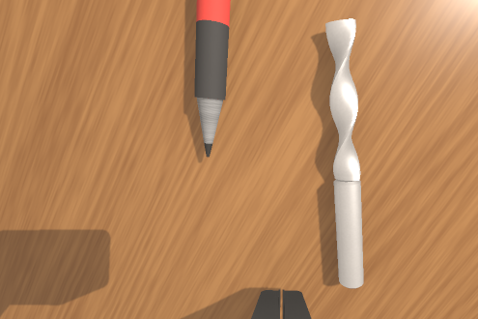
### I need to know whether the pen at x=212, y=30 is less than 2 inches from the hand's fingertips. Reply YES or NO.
NO

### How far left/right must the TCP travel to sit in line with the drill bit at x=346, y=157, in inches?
Taken left-right from the claw, the drill bit at x=346, y=157 is located 0.9 inches right.

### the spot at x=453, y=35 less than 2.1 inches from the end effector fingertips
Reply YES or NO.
NO

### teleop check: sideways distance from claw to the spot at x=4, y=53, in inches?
I need to move sideways to line up with the spot at x=4, y=53, and the move is 3.9 inches left.

